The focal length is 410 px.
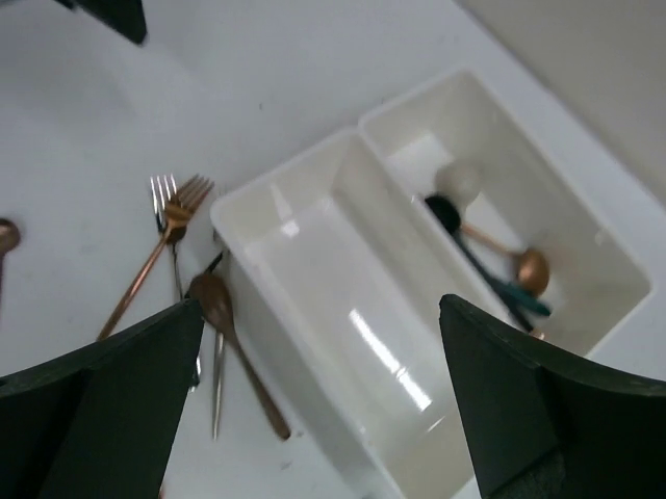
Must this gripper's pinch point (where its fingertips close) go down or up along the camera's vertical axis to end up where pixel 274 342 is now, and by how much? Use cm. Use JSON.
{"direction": "down", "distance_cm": 6.1}

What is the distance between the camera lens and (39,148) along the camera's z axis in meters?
0.38

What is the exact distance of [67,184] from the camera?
1.241ft

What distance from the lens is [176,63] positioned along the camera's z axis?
0.44 metres

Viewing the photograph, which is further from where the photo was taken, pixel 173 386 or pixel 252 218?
pixel 252 218

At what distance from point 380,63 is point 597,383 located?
483mm

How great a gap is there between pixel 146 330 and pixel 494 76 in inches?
20.90

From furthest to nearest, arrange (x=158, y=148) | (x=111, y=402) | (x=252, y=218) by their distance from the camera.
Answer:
1. (x=158, y=148)
2. (x=252, y=218)
3. (x=111, y=402)

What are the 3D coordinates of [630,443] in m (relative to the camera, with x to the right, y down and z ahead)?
(0.039, 0.025, 0.054)

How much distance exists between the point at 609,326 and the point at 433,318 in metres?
0.14

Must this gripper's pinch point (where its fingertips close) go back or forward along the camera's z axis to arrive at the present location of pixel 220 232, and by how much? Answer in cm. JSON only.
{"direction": "forward", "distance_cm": 14.2}

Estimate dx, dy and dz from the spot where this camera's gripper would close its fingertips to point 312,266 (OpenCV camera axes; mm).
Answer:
(-16, -6, 242)

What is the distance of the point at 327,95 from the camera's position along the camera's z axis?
45.8cm

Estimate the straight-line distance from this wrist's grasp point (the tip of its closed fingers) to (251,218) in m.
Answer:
0.22

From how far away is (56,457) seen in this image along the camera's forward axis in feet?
0.23

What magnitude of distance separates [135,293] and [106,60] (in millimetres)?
252

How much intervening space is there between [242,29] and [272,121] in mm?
125

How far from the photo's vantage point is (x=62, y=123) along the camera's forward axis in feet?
1.30

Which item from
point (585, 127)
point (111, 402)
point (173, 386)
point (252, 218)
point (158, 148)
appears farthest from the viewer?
point (585, 127)

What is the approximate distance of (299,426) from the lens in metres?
0.35

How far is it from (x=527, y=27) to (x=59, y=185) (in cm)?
54.4

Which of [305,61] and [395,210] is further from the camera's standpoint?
[305,61]

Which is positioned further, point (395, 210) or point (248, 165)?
point (248, 165)

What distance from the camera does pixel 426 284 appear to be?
1.240ft

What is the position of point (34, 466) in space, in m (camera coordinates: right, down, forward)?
(-0.049, 0.035, 0.067)

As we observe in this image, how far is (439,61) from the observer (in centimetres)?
50.1

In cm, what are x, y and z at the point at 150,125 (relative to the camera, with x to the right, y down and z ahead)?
(-18.6, -12.8, 41.1)
